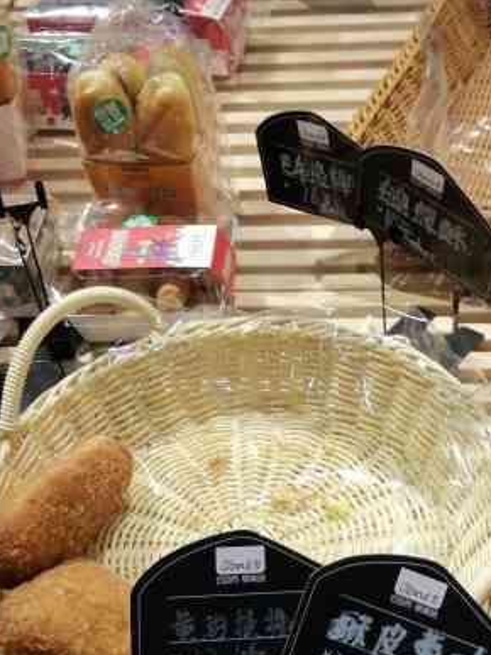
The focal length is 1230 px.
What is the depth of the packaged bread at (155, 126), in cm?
108.7
